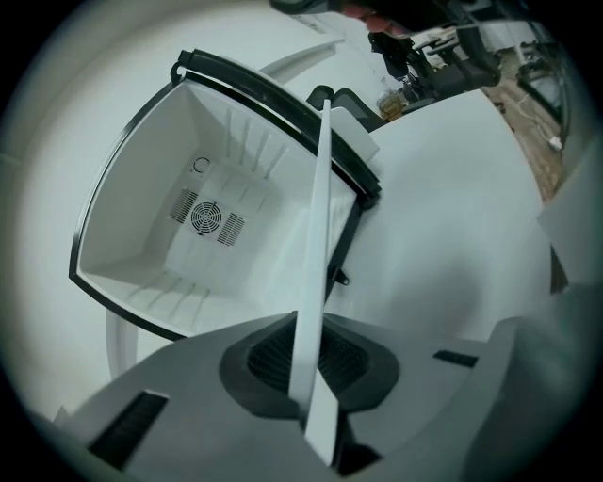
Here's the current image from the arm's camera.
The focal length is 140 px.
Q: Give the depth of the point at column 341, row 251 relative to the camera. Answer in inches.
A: Approx. 11.2 inches
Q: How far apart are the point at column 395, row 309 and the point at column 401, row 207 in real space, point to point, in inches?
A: Approx. 7.5 inches
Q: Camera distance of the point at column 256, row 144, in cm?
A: Approx. 25.5 centimeters
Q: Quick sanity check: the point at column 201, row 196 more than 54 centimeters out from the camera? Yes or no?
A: No
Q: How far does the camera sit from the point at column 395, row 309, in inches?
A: Approx. 7.1 inches
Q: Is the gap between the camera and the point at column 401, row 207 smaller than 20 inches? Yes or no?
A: Yes
